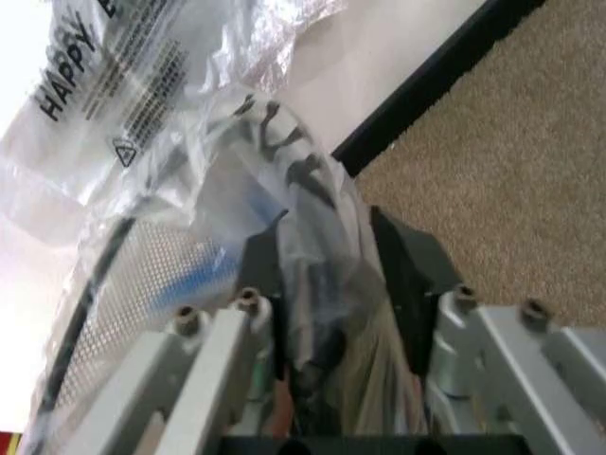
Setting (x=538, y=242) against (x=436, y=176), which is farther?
(x=436, y=176)

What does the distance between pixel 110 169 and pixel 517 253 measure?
41.2cm

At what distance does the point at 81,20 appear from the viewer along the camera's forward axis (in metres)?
0.238

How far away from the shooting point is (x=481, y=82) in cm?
37.5

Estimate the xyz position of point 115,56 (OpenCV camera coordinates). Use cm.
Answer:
(-15.4, -10.9, 25.6)

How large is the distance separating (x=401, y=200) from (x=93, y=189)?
0.352 metres

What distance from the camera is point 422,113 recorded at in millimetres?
408

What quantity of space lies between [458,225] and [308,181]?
287 mm

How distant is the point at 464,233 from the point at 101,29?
0.378 meters

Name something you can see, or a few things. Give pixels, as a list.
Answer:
- mesh [142, 274]

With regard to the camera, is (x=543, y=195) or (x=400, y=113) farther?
(x=400, y=113)

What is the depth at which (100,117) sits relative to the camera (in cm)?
27.8

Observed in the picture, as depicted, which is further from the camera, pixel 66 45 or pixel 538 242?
pixel 538 242

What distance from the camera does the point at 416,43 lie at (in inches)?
14.10

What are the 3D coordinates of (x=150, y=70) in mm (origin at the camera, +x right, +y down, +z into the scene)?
(-132, -105, 270)

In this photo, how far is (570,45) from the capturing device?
329 millimetres

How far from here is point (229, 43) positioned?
281 mm

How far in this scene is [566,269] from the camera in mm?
279
